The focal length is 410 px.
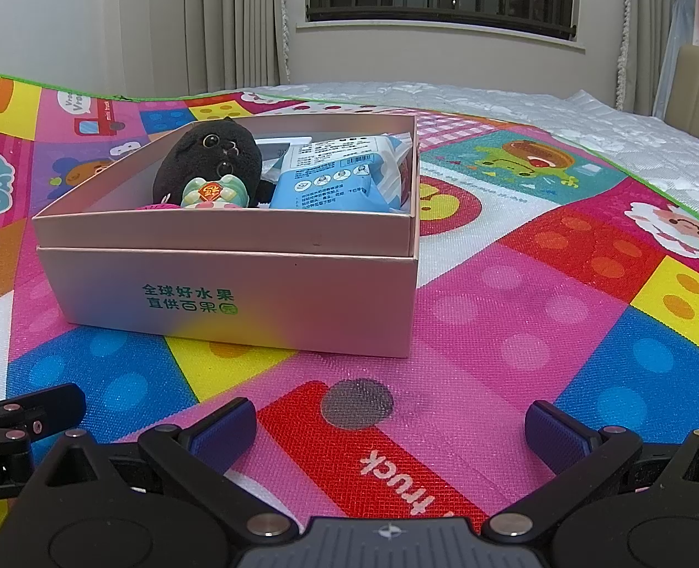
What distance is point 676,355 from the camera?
0.511 feet

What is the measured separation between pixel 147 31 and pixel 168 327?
1.72 m

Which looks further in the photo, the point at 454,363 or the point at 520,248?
the point at 520,248

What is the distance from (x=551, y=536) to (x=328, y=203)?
6.72 inches

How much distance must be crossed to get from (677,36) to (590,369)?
7.260 feet

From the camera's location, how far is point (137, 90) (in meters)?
1.35

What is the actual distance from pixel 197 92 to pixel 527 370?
2188mm

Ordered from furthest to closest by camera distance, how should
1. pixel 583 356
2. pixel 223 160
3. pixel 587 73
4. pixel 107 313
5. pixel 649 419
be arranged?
pixel 587 73 > pixel 223 160 > pixel 107 313 > pixel 583 356 > pixel 649 419

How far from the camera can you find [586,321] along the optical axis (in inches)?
7.21

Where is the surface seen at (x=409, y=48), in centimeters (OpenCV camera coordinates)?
(27.2, -118.2, 180.7)

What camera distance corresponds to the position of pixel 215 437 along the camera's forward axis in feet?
0.31

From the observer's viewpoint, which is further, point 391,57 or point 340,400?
point 391,57

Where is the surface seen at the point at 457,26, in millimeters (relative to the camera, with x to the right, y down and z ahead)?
(503, -1289, 1713)

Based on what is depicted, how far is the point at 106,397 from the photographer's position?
156mm

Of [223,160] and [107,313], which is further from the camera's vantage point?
[223,160]

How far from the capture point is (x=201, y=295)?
171mm

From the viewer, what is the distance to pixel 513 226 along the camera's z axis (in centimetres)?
27.3

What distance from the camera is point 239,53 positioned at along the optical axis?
1.76 meters

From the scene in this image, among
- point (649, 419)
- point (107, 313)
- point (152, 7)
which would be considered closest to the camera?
point (649, 419)

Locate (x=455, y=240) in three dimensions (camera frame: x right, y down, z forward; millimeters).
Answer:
(68, -29, 260)

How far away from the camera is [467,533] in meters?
0.05

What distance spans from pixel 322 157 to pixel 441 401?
0.15m
